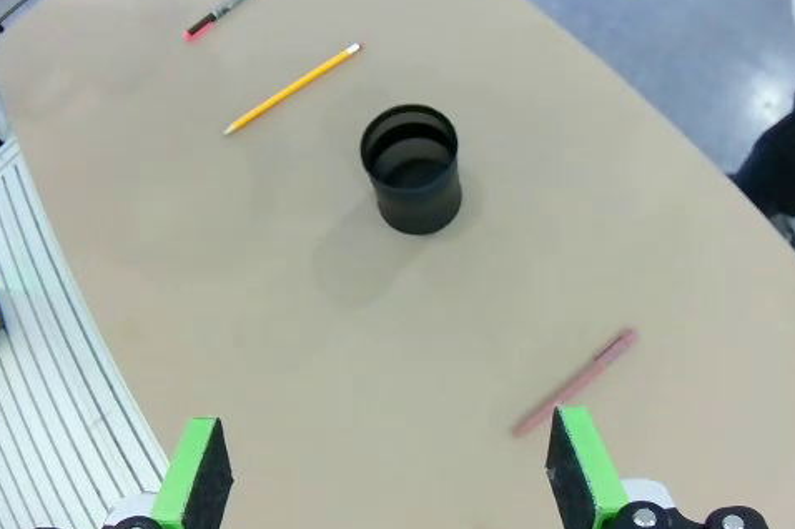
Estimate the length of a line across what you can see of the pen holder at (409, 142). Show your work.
True span ≈ 11.7 cm
Edge pixels: (405, 105), (416, 232)
Span in pixels = sqrt((416 - 405)^2 + (232 - 105)^2) = 127 px
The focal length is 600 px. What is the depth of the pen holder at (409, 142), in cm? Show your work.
Distance from the camera = focal length * true span / span in pixels = 600 * 11.7 / 127 = 55.3 cm
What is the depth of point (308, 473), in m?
0.512
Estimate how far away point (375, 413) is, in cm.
52.1
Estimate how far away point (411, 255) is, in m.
0.565
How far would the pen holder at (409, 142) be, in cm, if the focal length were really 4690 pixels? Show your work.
Distance from the camera = focal length * true span / span in pixels = 4690 * 11.7 / 127 = 432.1 cm
